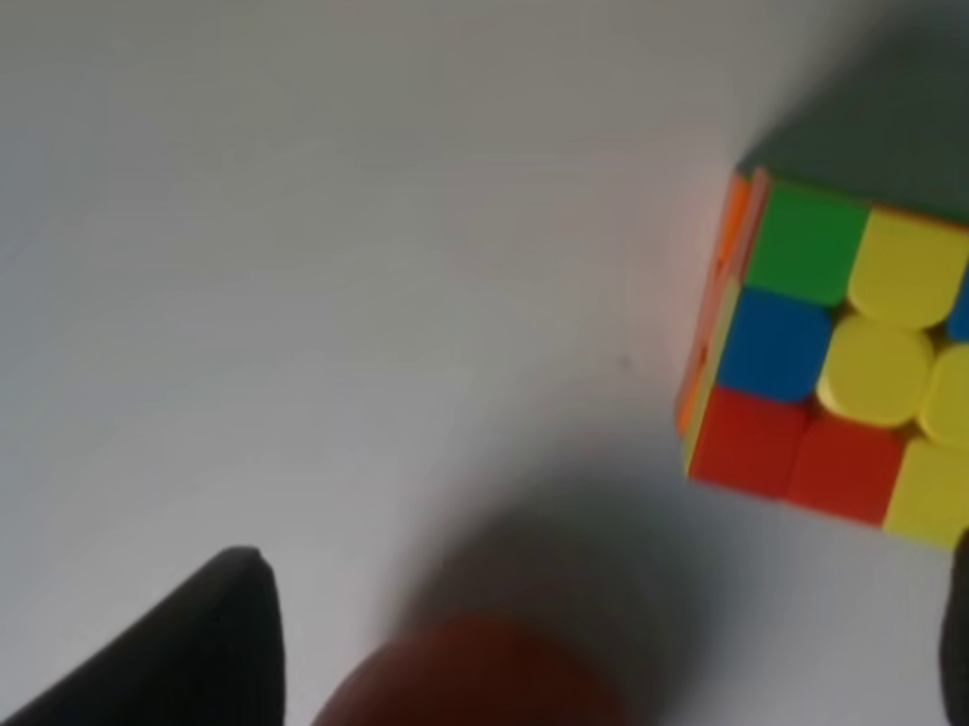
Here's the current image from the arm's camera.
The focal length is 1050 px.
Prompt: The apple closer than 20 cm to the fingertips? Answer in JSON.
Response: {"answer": true}

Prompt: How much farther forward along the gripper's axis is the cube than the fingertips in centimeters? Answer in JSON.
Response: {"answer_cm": 7.3}

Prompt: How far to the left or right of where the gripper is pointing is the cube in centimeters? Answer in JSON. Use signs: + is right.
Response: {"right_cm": 5.4}

